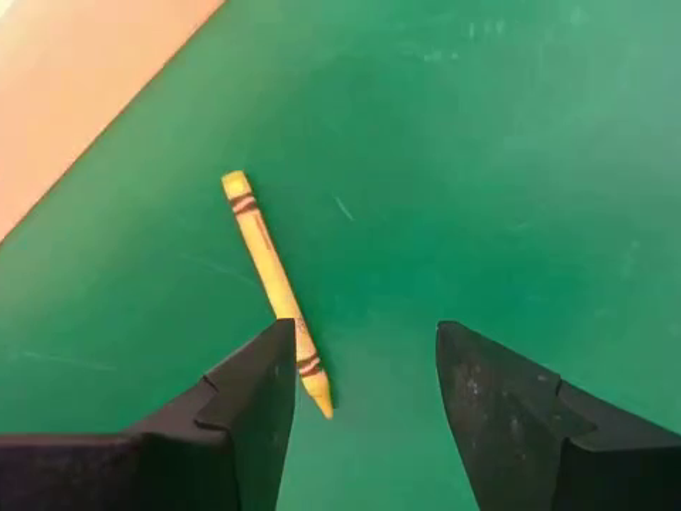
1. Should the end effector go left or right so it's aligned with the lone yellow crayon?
left
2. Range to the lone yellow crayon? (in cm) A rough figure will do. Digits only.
16
